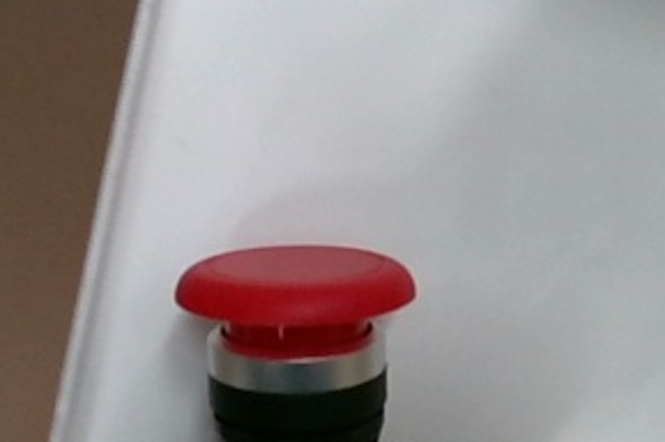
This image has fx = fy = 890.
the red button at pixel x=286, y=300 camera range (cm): 12.2
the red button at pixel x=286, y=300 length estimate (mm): 33
